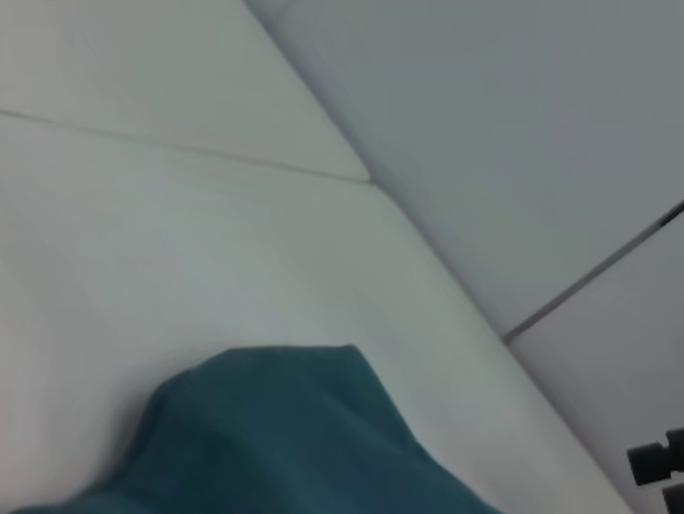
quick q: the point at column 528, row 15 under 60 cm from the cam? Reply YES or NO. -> NO
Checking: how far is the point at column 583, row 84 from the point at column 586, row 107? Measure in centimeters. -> roughly 1.9 cm
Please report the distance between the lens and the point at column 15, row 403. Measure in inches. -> About 14.5 in.
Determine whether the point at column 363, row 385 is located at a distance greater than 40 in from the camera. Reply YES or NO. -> NO
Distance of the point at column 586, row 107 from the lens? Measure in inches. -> About 32.7 in.
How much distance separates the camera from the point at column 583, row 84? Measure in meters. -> That's 0.833 m.
